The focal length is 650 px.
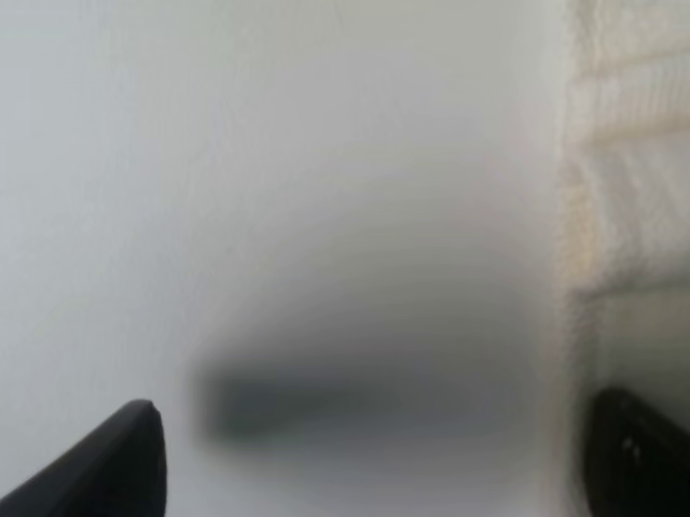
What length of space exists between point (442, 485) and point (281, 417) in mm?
34

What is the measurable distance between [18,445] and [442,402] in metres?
0.083

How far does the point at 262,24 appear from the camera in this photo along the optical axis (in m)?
0.100

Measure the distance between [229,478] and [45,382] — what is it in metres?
0.039

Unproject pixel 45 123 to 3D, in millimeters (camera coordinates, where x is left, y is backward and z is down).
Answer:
(49, -107, -23)

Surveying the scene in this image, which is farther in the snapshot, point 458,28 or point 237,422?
point 237,422

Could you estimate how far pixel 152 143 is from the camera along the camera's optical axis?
0.107 m

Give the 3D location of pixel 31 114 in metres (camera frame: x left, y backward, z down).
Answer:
(0.051, -0.106, -0.024)

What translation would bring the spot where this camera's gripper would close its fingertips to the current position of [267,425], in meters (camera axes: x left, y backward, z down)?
(0.019, -0.002, 0.001)

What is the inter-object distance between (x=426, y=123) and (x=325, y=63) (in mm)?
18

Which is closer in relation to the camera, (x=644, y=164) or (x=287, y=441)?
(x=644, y=164)

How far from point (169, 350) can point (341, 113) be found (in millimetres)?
53

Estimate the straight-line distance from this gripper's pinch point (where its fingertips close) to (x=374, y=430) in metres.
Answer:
0.002

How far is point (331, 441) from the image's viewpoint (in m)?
0.126

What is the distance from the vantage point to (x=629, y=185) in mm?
106

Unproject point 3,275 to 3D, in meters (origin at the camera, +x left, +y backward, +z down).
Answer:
(0.061, -0.116, 0.002)

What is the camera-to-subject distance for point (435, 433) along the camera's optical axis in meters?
0.124

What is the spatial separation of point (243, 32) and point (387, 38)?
0.022 metres

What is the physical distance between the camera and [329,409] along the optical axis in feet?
0.406

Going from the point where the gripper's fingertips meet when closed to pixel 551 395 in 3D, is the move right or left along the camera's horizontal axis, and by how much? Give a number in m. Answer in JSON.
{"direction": "right", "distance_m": 0.033}

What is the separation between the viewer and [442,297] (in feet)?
0.376

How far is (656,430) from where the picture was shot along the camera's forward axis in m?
0.102

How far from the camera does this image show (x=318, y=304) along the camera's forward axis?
0.380ft
